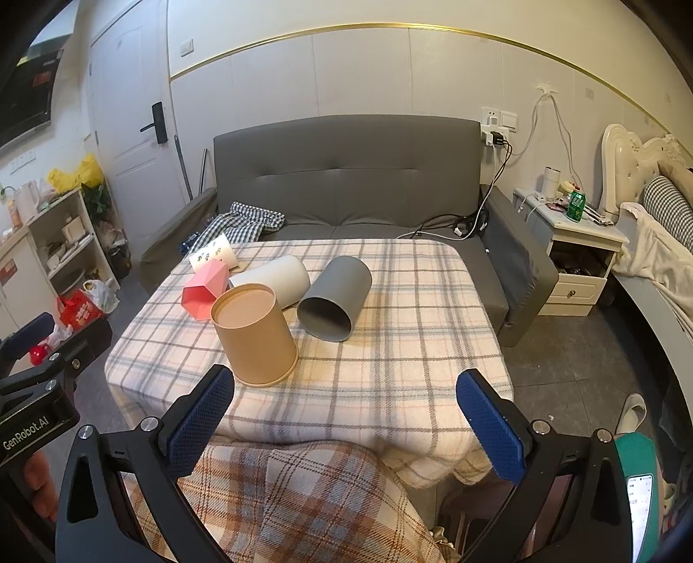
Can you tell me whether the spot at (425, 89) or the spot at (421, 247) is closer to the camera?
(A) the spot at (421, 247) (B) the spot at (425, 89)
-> (A)
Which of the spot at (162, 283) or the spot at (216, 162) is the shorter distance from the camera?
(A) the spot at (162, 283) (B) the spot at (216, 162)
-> (A)
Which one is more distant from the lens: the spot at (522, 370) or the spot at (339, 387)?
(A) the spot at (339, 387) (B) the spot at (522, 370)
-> (B)
